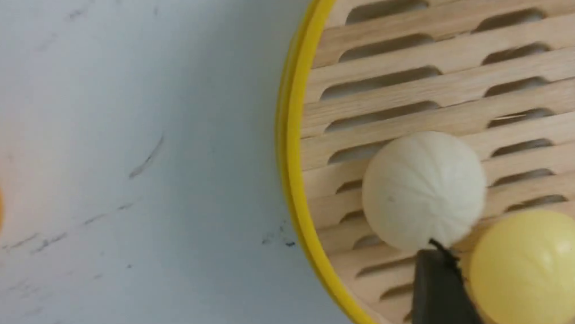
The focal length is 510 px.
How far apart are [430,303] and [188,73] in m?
0.200

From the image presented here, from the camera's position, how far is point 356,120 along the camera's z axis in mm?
244

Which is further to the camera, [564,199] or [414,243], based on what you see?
[564,199]

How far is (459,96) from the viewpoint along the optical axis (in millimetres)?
247

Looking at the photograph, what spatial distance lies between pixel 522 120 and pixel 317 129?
10.4cm

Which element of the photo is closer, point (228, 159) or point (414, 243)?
point (414, 243)

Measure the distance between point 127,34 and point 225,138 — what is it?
2.72 inches

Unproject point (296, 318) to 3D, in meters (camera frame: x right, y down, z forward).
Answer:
(0.005, 0.086, 0.285)

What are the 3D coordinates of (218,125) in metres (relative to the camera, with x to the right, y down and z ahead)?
(-0.035, -0.019, 0.268)

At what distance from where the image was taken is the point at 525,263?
0.746 ft

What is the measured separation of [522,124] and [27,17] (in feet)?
0.806

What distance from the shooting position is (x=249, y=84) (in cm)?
26.5

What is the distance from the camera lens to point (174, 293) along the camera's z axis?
279 mm

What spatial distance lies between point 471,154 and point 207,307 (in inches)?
6.26

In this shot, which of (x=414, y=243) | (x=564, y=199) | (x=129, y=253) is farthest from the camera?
(x=129, y=253)

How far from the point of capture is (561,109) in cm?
25.1

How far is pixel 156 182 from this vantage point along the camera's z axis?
27.0cm

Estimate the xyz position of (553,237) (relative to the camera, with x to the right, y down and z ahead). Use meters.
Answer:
(0.120, 0.034, 0.226)

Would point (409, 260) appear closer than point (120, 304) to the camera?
Yes

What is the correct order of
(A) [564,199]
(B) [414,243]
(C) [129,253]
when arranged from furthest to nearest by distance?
(C) [129,253], (A) [564,199], (B) [414,243]

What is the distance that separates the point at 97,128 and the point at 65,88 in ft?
0.077

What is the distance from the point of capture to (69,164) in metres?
0.266

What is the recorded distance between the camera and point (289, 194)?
0.214 meters
